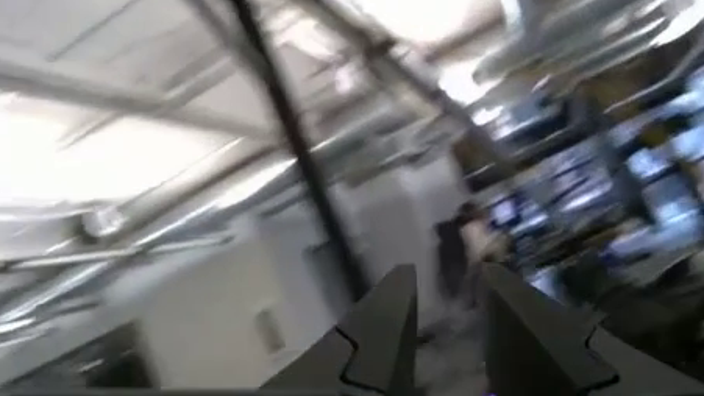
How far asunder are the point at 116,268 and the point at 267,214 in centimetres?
169.3

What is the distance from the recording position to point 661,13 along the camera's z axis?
5031mm

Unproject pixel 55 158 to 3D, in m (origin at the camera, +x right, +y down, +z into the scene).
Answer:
(-2.214, -0.299, 4.044)

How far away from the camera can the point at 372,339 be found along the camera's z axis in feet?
0.234

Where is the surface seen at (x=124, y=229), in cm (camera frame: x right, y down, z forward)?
(-229.8, 32.7, 541.2)

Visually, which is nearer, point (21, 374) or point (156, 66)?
point (156, 66)

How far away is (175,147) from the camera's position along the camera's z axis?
181.73 inches

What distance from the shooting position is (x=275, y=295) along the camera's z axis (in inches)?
233.37

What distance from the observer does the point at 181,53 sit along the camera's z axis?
356.9 centimetres

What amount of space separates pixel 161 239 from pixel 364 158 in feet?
7.725

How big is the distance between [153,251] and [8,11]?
11.128 ft

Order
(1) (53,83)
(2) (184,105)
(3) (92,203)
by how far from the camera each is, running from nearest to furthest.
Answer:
(1) (53,83) → (2) (184,105) → (3) (92,203)

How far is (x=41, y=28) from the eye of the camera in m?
2.978

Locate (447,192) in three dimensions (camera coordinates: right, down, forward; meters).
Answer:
(1.114, -0.062, 5.814)

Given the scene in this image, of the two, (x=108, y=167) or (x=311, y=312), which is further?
(x=311, y=312)

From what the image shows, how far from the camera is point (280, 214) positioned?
6202 mm

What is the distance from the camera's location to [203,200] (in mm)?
5419

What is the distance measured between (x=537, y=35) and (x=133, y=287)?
4.982 m

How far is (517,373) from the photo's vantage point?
0.271ft

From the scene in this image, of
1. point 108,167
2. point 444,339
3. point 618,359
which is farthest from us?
point 444,339

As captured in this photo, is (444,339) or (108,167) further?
(444,339)

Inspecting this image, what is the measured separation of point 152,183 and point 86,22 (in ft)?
7.238

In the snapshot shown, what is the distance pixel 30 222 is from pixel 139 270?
4.435 feet
